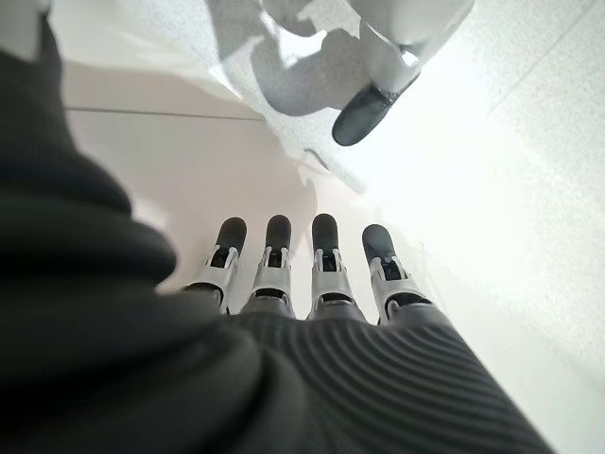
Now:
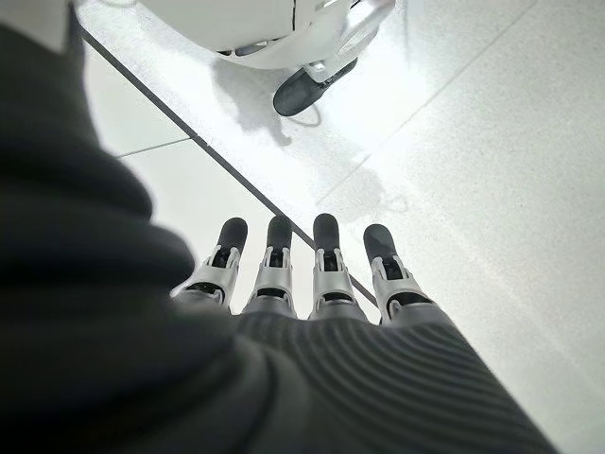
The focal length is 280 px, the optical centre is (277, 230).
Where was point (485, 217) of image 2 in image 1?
out of view
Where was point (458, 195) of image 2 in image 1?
[598, 162]
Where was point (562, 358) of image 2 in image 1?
out of view
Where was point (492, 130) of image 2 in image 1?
out of view
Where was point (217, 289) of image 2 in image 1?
on the gripper
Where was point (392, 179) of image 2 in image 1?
[511, 149]
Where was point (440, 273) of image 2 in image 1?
[577, 267]
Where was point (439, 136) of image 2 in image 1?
[569, 90]
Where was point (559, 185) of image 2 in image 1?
out of view
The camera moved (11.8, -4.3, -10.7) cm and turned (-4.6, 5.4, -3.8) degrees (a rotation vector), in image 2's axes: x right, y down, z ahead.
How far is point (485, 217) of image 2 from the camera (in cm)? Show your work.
In image 1: out of view, so can't triangulate
Estimated depth ≈ 62.0 cm
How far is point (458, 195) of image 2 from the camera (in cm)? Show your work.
In image 1: (598, 162)
Lens distortion: too large to triangulate
Estimated depth ≈ 61.3 cm
